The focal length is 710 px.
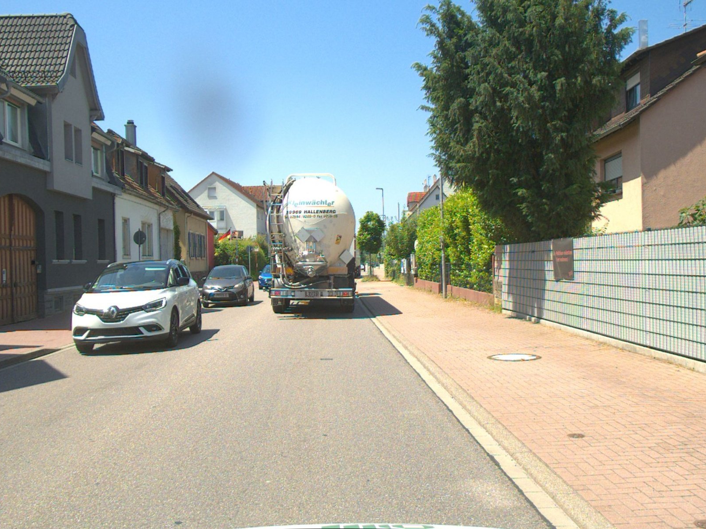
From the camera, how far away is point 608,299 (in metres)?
12.1

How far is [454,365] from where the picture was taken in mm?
10075

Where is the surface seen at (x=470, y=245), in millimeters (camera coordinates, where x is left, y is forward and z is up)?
(-3859, 23435, 583)

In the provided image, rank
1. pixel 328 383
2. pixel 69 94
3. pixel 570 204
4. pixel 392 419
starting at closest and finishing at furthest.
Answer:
pixel 392 419 → pixel 328 383 → pixel 570 204 → pixel 69 94

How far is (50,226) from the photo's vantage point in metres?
22.0

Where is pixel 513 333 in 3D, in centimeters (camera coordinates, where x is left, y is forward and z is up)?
(-308, 1377, -127)

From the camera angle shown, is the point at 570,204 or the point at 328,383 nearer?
the point at 328,383

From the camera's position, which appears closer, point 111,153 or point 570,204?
point 570,204

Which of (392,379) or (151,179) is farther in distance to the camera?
(151,179)

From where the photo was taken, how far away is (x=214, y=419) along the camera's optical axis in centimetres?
692

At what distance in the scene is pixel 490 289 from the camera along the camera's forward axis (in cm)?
2123

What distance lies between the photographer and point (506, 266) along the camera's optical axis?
18.8 m

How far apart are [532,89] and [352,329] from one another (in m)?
6.31

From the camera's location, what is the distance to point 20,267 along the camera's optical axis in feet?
66.9

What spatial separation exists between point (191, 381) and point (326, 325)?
858 centimetres

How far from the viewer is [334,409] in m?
7.55

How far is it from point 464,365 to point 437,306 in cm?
1242

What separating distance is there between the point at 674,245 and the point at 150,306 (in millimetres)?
8838

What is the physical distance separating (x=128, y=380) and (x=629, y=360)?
6.77 metres

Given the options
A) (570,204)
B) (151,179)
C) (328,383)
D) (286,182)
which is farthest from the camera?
(151,179)

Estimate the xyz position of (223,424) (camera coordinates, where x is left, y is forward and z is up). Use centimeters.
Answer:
(122, 669, -143)

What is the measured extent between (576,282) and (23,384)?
9.65m

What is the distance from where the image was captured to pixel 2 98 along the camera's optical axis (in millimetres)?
18709
